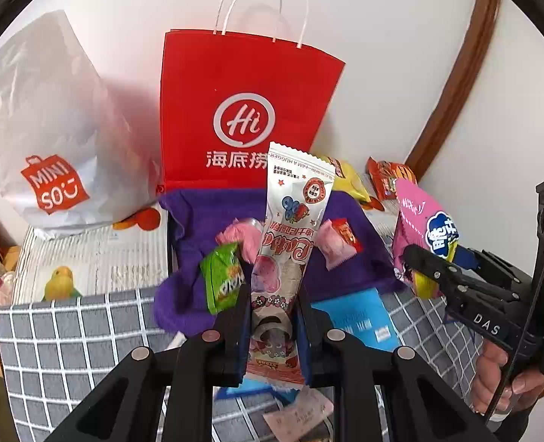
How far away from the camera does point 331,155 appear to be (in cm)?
54.1

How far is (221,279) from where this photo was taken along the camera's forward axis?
24.5cm

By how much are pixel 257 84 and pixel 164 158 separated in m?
0.163

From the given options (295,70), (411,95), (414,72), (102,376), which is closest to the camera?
(102,376)

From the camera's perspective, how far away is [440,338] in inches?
11.63

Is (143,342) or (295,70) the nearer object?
(143,342)

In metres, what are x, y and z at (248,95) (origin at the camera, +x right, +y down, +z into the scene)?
(-0.030, -0.159, 0.264)

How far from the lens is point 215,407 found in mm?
184

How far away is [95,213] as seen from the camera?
0.262 metres

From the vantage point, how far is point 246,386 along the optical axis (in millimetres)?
208

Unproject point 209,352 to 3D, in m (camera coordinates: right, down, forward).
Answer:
(-0.020, 0.042, 0.064)

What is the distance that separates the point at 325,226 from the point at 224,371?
0.331m

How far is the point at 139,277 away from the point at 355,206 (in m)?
0.389

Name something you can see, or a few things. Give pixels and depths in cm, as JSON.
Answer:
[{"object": "long white wafer pack", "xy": [289, 242], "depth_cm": 9.9}]

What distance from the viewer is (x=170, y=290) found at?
22.8 cm

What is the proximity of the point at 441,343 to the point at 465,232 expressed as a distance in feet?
1.228

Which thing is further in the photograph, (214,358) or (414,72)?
(414,72)

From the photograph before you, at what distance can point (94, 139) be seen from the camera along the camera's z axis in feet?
0.636
